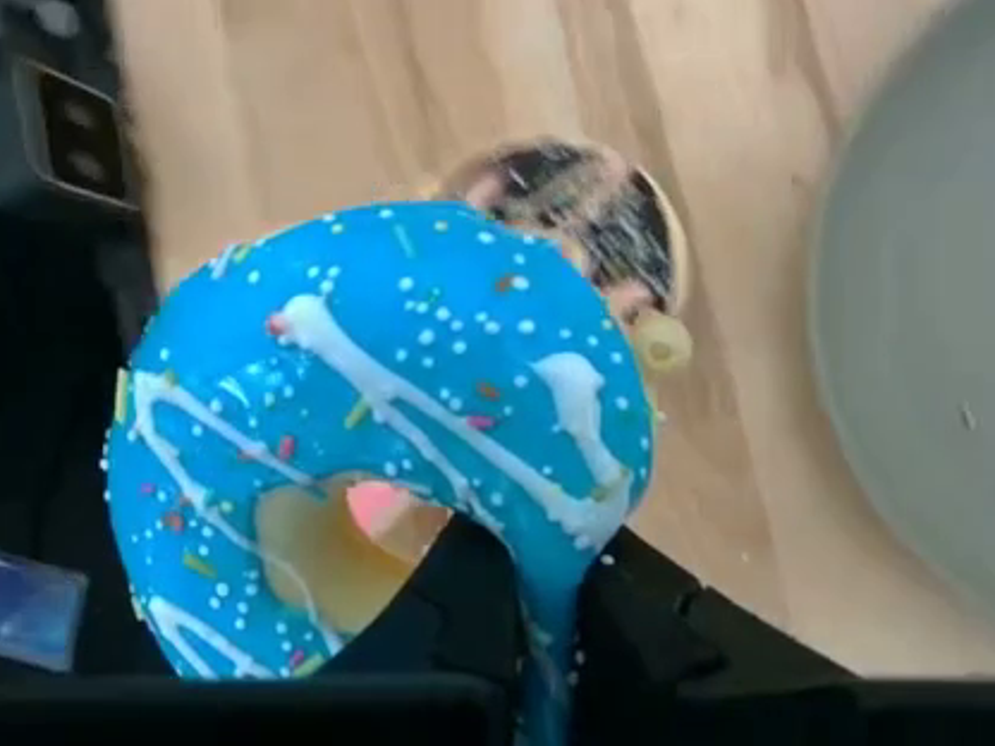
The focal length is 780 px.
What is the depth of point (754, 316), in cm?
22.9
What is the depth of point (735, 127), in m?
0.232
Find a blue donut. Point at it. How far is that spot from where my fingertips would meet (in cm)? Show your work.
Where the fingertips would meet: at (527, 516), depth ≈ 10.9 cm
Blue donut: at (391, 345), depth ≈ 8.2 cm
Forward = object depth - fingertip depth = 8.2 - 10.9 = -2.7 cm
Right of the fingertips ≈ -1.7 cm
Down from the fingertips ≈ -2.3 cm
Straight-line distance = √(forward² + right² + down²) = √((-2.7)² + (-1.7)² + (-2.3)²) = 3.9 cm
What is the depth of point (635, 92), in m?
0.241
